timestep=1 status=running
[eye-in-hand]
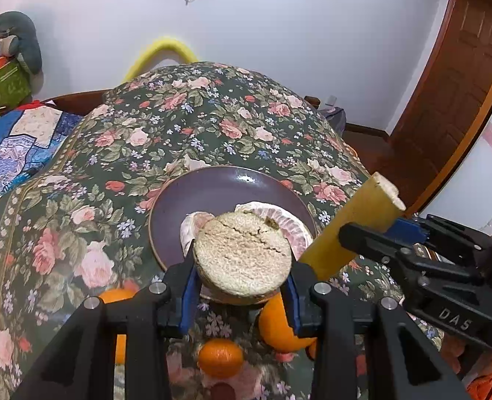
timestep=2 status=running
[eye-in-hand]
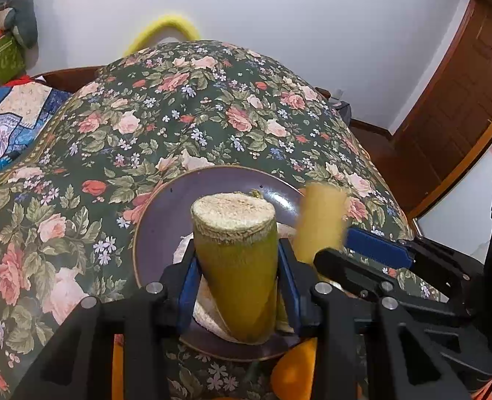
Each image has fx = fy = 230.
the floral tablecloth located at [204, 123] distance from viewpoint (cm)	31
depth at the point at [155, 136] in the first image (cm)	38
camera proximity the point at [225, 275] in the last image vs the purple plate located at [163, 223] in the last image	point at [225, 275] in the last image
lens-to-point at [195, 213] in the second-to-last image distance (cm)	25
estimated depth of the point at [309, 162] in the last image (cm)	34
